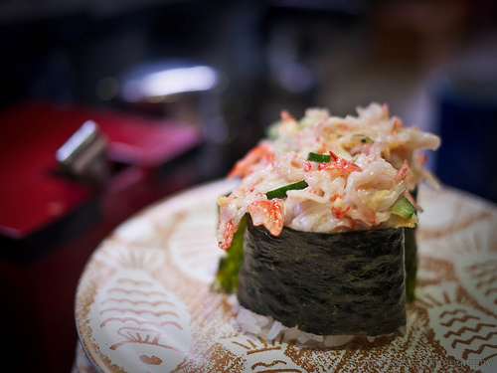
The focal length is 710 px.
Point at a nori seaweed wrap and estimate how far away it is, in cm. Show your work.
Position in the image: (326, 279)
Edges: (241, 270), (404, 289)
Apparent size = √((404 - 241)² + (289 - 270)²) = 164 px
Physical size ≈ 4.0 cm
Depth = focal length · physical size / apparent size = 710 · 4.0 / 164 = 17.3 cm
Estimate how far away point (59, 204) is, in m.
0.211
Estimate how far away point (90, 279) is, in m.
0.190
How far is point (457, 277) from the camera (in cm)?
20.1
